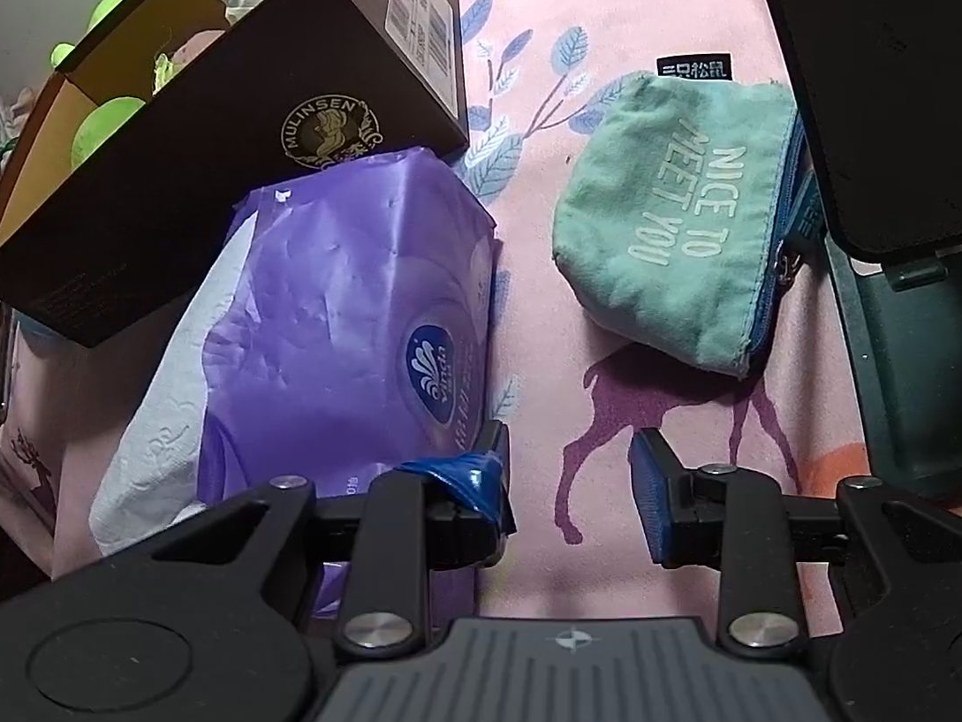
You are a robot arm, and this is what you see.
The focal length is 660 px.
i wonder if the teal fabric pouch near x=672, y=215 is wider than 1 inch yes
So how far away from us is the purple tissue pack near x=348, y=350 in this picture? about 6.9 inches
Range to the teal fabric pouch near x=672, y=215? about 8.4 inches
